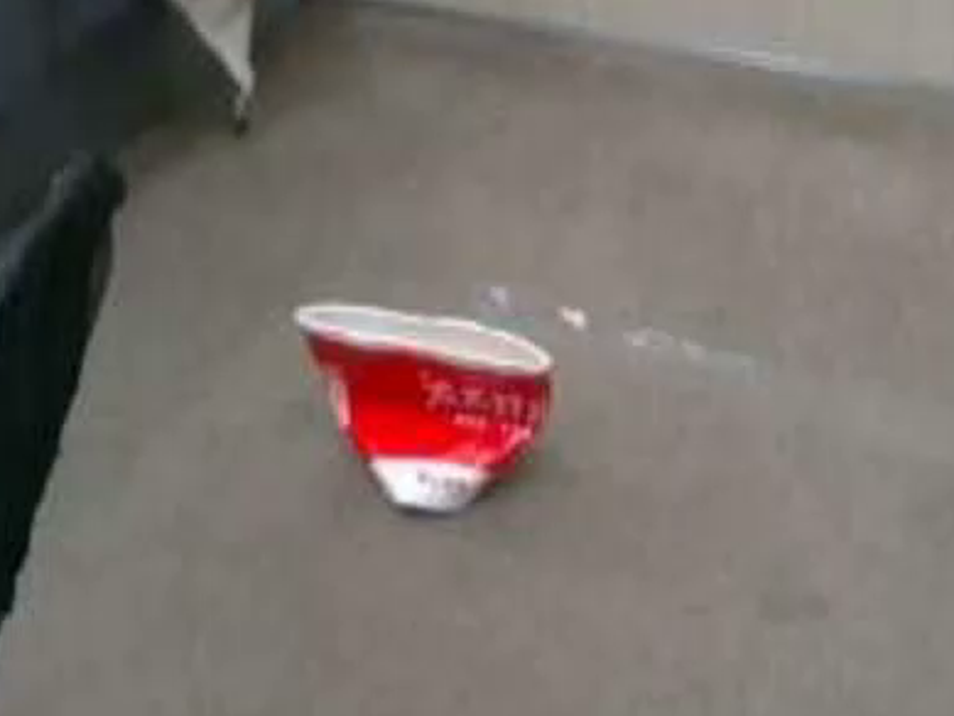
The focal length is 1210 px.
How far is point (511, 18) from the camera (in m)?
1.280
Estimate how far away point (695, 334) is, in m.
0.846
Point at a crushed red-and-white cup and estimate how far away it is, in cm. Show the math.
Location: (440, 403)
Edge pixels: (328, 400), (540, 429)
Size in pixels = √((540 - 328)² + (429 - 400)²) = 214 px
Physical size ≈ 12.9 cm
Depth = focal length · physical size / size in pixels = 1210 · 12.9 / 214 = 72.9 cm
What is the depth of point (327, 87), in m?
1.179
